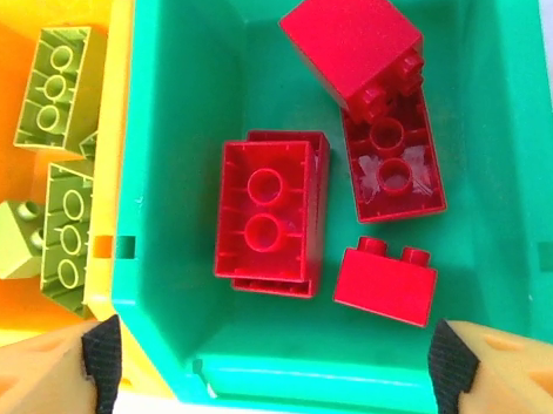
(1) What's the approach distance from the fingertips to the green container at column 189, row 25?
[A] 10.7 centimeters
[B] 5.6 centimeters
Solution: [A] 10.7 centimeters
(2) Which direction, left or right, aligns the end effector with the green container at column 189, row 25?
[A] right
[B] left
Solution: [B] left
